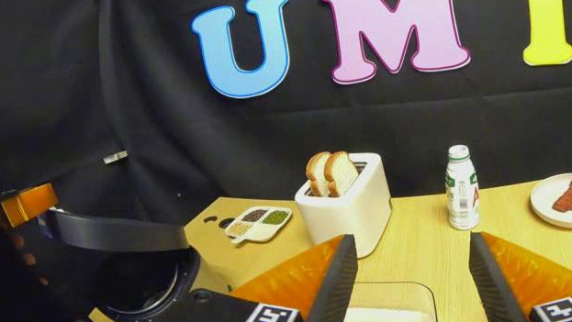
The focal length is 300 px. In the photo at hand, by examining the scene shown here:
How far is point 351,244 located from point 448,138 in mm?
687

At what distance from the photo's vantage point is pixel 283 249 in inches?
25.11

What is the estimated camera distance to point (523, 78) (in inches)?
21.32

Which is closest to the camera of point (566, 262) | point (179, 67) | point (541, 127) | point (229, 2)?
point (566, 262)

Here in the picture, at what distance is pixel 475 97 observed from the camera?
61.8cm

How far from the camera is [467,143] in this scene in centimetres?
67.7

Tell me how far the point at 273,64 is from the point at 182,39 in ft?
1.179

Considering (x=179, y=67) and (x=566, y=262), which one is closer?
(x=566, y=262)

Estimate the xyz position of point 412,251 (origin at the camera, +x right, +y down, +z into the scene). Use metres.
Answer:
(0.223, 0.208, 0.508)

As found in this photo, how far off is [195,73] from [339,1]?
20.05 inches

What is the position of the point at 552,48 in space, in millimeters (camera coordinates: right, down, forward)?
(673, -324, 471)

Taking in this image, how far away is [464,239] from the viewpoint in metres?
0.475

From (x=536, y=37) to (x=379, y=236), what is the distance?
701mm

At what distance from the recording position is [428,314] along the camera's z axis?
35.0cm

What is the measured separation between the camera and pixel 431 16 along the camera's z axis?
0.575 metres

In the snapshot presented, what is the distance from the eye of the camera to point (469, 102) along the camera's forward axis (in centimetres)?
62.9

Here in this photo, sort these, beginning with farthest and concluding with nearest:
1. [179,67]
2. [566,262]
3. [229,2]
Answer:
1. [179,67]
2. [229,2]
3. [566,262]

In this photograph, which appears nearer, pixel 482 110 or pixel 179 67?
pixel 482 110

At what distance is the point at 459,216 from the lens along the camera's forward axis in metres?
0.494

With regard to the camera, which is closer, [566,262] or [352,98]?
[566,262]

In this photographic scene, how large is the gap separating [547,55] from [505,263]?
0.786m

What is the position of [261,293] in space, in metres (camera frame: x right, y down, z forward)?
(-0.016, 0.059, 0.107)

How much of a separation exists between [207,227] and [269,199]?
0.812 ft
